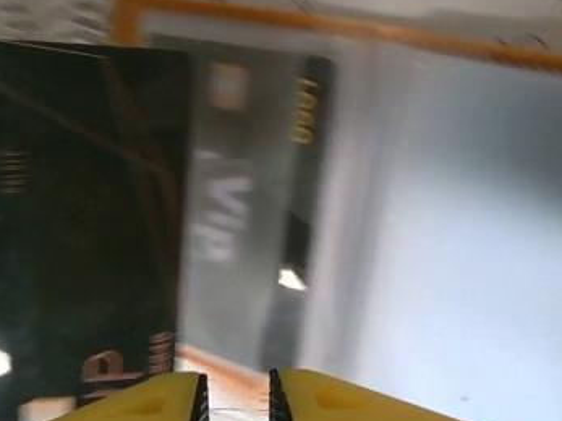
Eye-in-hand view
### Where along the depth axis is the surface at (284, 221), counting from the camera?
157 mm

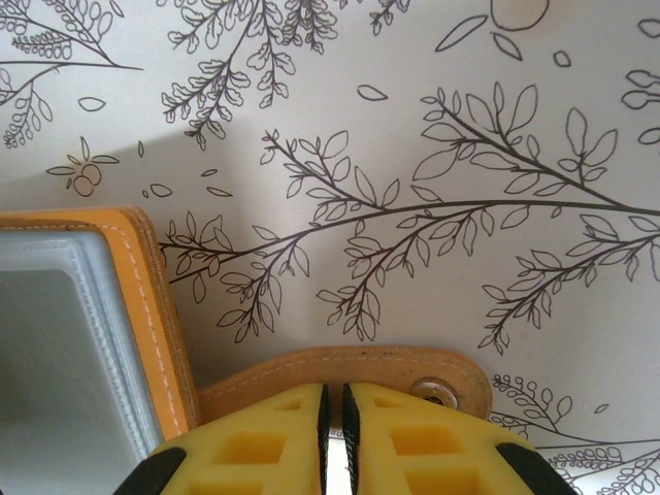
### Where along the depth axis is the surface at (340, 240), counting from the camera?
84 mm

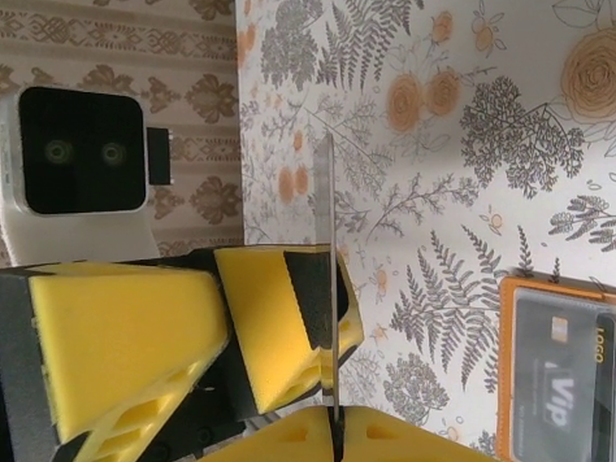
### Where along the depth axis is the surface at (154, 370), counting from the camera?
101 mm

